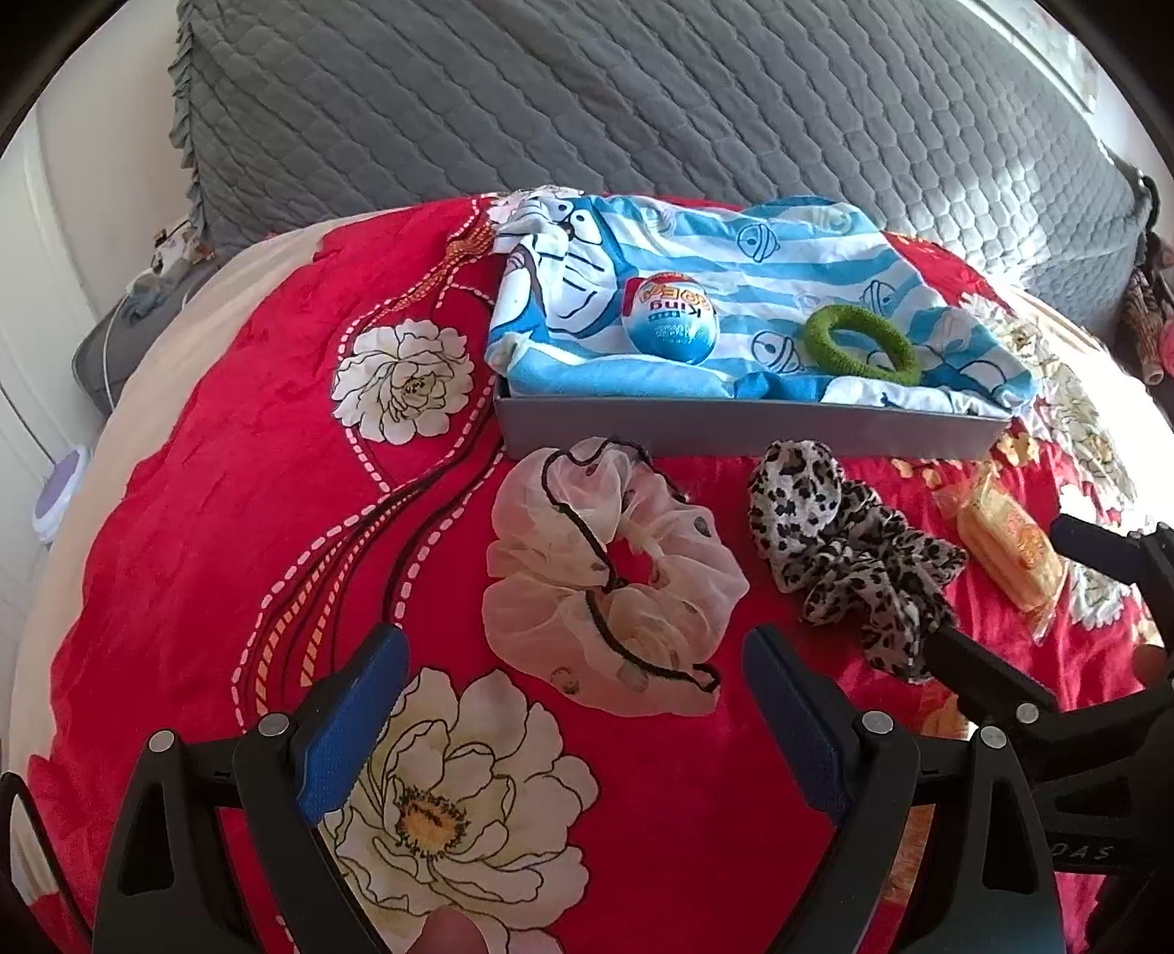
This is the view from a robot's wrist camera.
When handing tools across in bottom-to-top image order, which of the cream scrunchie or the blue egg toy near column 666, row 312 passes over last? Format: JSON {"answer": "the blue egg toy"}
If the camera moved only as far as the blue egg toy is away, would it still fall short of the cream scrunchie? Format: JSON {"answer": "no"}
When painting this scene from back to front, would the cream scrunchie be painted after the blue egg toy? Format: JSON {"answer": "yes"}
